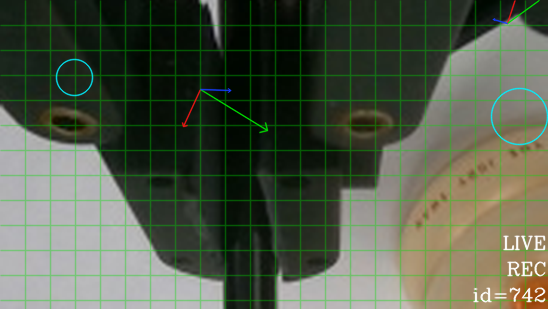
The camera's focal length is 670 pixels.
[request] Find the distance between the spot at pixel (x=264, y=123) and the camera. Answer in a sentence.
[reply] Seen from the camera, the spot at pixel (x=264, y=123) lies at a depth of 8.7 centimeters.
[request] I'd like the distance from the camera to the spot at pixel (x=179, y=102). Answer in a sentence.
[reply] The distance from the camera to the spot at pixel (x=179, y=102) is 8.7 centimeters.
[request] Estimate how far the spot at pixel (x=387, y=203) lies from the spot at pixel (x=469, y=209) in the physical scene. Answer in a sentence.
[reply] The 3D distance between the spot at pixel (x=469, y=209) and the spot at pixel (x=387, y=203) comes to 4.1 centimeters.
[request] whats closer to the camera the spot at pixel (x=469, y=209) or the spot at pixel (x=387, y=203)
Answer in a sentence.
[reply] Of the spot at pixel (x=469, y=209) and the spot at pixel (x=387, y=203), the shallower in depth is the spot at pixel (x=469, y=209).
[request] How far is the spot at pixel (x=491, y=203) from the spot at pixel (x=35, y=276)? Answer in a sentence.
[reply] A string stretched from the spot at pixel (x=491, y=203) to the spot at pixel (x=35, y=276) would measure 17.2 centimeters.
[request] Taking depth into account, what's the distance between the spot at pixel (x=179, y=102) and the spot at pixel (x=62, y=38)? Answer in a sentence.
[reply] In the real scene, the spot at pixel (x=179, y=102) and the spot at pixel (x=62, y=38) are separated by 2.3 centimeters, point to point.
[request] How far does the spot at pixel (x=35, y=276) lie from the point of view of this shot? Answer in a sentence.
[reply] The spot at pixel (x=35, y=276) appears at a camera distance of 25.9 centimeters.
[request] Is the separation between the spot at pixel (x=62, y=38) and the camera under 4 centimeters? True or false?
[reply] False.
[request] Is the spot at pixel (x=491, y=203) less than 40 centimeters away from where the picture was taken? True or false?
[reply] True.
